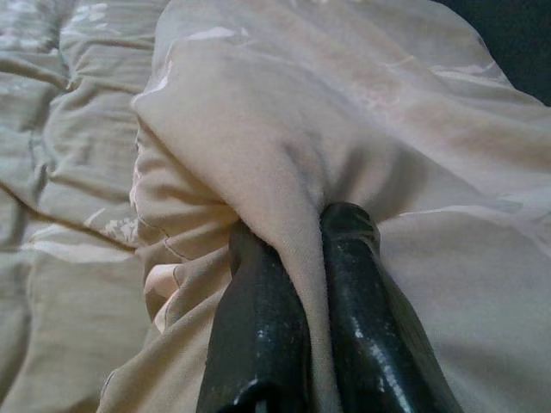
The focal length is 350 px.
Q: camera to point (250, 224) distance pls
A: 72 mm
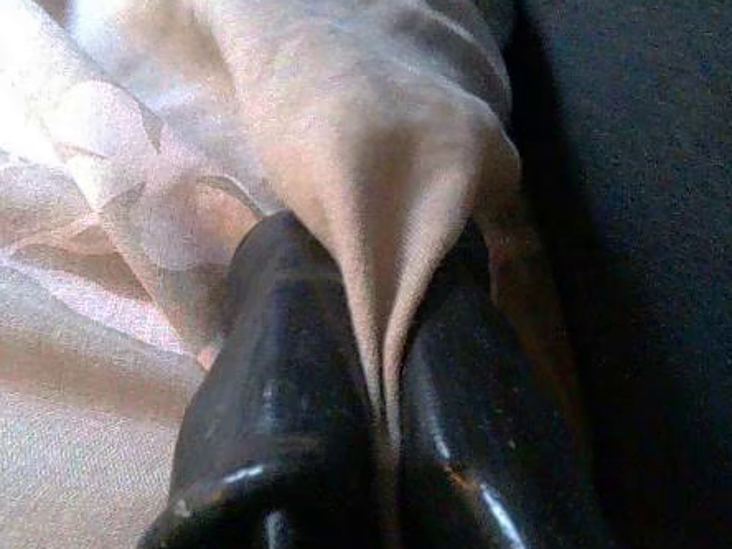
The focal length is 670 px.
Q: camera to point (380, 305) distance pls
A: 66 mm
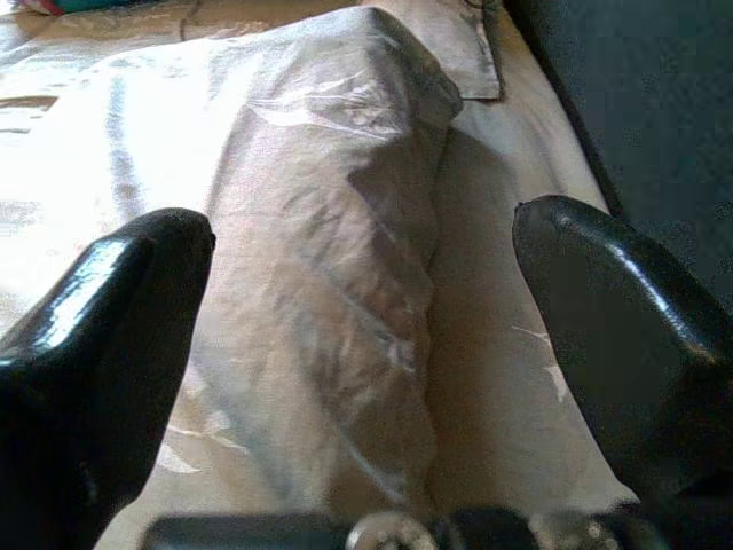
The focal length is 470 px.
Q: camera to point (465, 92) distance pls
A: 535 mm
